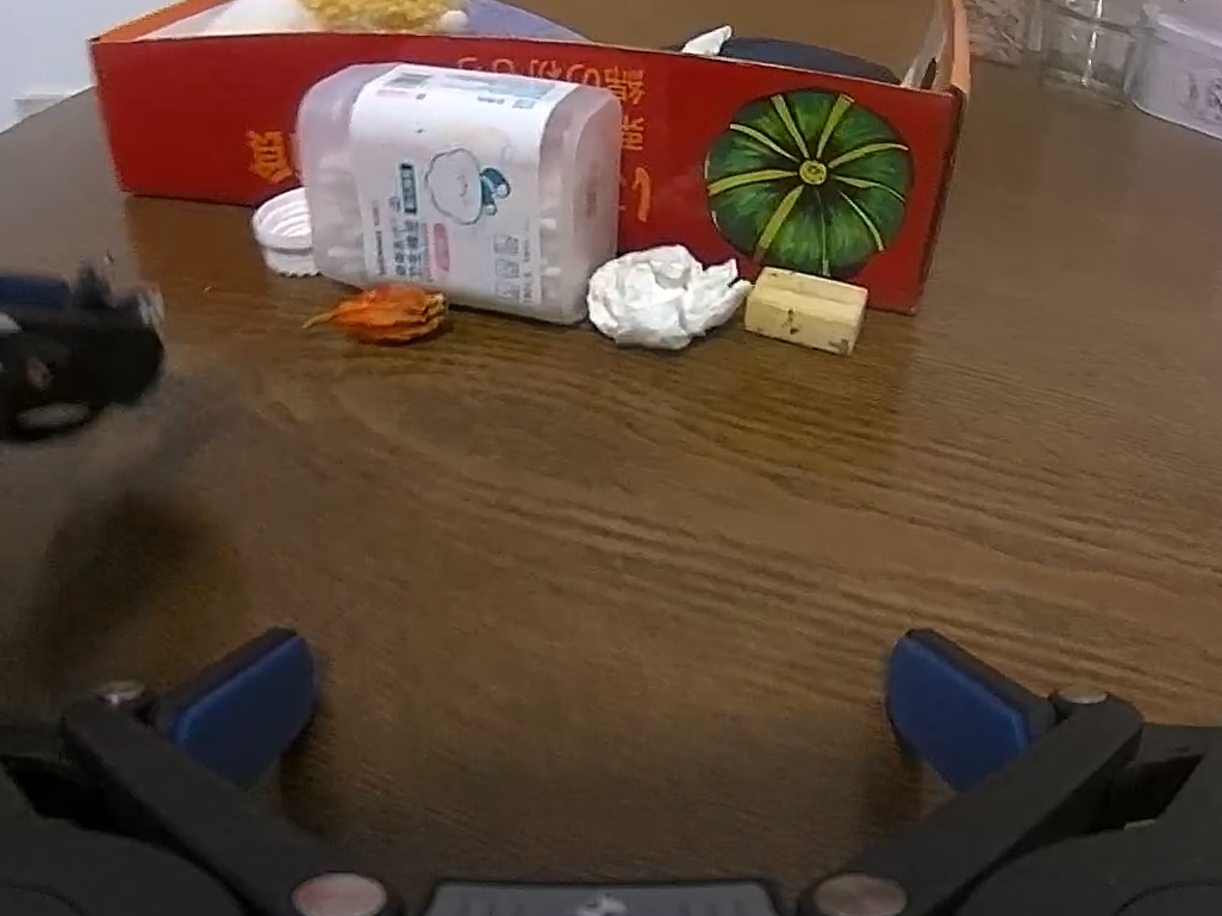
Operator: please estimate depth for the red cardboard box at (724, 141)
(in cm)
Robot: 24.2cm.
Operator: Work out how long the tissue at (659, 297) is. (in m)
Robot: 0.043m.
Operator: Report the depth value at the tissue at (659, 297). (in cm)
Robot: 23.5cm.
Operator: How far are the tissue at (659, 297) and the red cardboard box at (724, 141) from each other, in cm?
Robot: 5.1cm.
